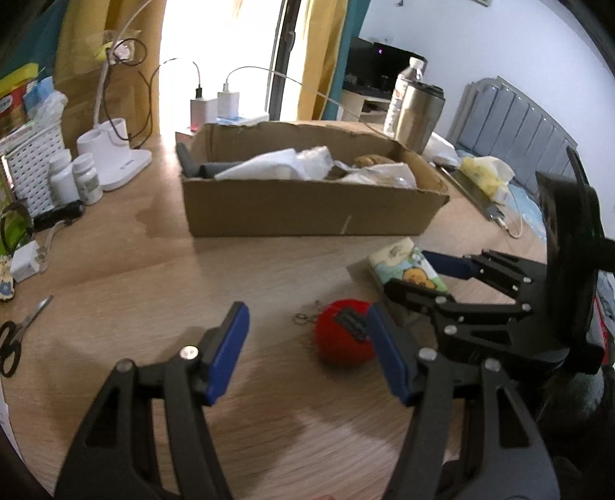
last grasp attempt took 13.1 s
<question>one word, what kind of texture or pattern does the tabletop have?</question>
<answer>woodgrain</answer>
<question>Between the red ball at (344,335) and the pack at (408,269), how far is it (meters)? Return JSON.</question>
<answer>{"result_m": 0.079}</answer>
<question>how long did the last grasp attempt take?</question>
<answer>13.1 s</answer>
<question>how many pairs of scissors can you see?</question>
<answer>There is one pair of scissors.</answer>
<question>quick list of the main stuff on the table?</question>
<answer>open box, red ball, scissors, bottles, metal tumbler</answer>
